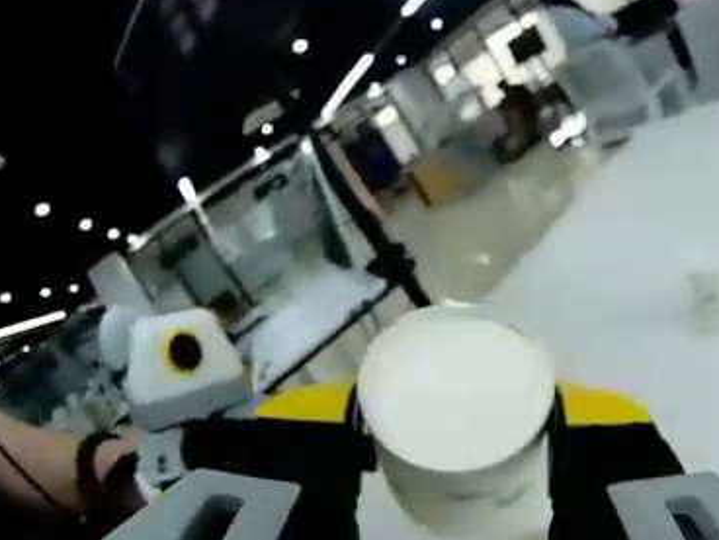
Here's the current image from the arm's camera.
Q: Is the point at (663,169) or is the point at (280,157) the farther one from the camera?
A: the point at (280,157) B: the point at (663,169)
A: A
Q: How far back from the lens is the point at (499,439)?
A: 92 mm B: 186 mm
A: A
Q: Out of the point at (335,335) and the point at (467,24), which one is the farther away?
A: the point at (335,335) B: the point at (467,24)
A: B
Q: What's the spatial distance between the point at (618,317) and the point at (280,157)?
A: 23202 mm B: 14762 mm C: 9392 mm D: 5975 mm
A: D
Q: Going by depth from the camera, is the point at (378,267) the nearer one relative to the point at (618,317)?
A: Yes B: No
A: B
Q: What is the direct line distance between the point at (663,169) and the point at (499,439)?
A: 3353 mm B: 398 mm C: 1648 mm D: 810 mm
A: D
